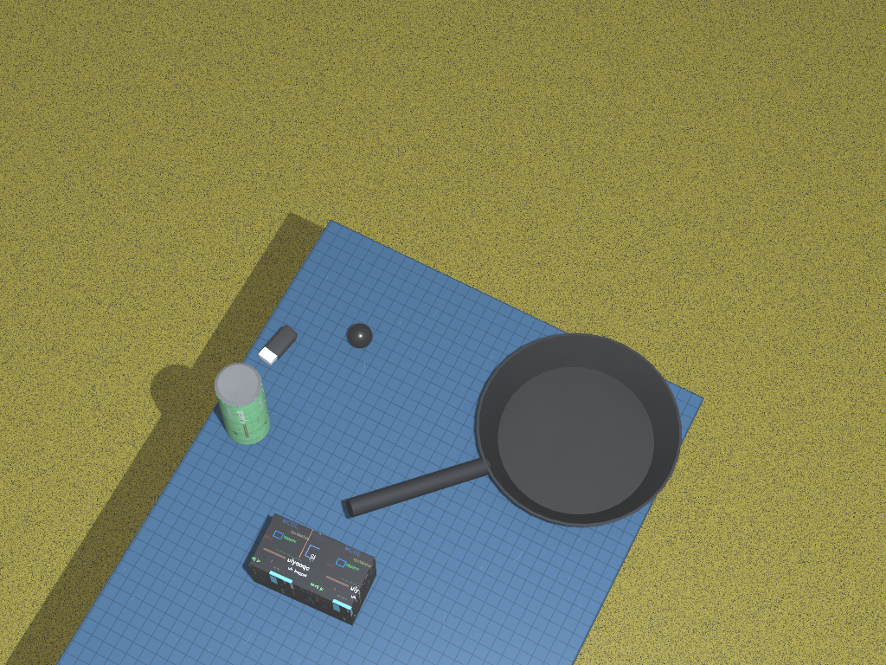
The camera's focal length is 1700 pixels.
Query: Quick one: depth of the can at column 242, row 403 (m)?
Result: 1.89 m from the camera.
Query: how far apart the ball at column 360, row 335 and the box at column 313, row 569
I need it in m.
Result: Just about 0.31 m.
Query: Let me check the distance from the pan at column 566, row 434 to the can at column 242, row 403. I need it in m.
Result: The distance is about 0.39 m.
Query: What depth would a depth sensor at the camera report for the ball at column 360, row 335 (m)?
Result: I'd say 2.04 m.
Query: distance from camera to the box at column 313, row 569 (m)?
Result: Somewhere near 1.88 m.
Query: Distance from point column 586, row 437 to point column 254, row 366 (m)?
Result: It's about 0.41 m.
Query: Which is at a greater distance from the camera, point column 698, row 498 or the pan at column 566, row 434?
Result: That would be point column 698, row 498.
